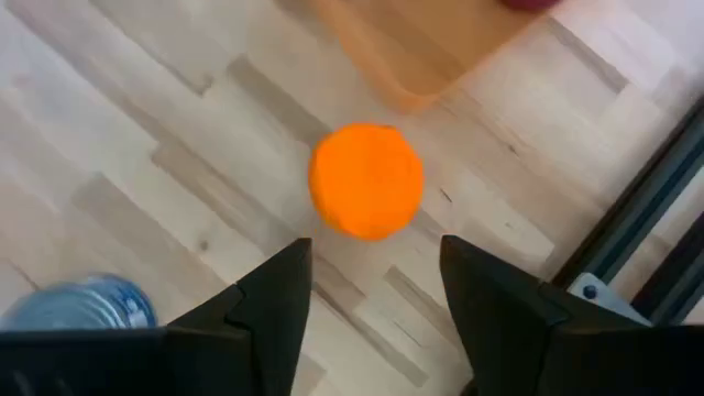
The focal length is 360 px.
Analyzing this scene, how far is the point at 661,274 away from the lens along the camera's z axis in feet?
0.835

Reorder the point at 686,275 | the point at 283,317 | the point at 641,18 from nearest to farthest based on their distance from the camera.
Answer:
1. the point at 283,317
2. the point at 686,275
3. the point at 641,18

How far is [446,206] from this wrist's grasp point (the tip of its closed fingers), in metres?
0.166

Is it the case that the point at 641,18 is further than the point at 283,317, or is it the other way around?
the point at 641,18

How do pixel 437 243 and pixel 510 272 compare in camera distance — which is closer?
pixel 510 272

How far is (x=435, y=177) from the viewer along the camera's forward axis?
0.264m

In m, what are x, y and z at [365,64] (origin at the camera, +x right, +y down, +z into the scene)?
(0.012, -0.100, 0.267)

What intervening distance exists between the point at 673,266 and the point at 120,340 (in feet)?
1.103

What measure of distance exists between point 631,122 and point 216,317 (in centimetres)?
32.3

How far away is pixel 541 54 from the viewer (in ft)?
0.881

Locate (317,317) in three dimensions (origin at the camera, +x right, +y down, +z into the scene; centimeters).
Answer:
(-2.3, 8.7, 25.9)

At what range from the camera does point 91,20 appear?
10.47 inches

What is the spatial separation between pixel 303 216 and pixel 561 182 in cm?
19.4

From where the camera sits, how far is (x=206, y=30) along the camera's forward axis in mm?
267

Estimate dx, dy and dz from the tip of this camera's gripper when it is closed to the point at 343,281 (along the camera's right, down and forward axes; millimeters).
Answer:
(-15, 42, 151)

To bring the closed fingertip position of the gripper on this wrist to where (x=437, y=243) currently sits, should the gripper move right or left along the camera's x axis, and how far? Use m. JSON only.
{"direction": "right", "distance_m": 0.054}

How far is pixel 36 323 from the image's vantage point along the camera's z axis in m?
0.227

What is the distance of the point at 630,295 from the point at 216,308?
0.999ft

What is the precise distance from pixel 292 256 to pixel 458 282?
44mm

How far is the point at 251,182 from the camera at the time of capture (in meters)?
0.263

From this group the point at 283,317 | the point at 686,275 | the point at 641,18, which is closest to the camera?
the point at 283,317

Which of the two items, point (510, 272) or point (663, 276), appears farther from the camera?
point (663, 276)

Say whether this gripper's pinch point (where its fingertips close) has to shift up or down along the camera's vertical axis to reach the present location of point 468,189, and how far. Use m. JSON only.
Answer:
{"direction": "up", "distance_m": 0.024}

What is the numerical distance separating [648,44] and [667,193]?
115mm

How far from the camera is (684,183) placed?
25.4 centimetres

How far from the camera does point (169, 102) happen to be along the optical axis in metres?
0.265

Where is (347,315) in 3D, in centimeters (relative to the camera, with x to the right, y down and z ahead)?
(-0.2, 8.5, 25.9)
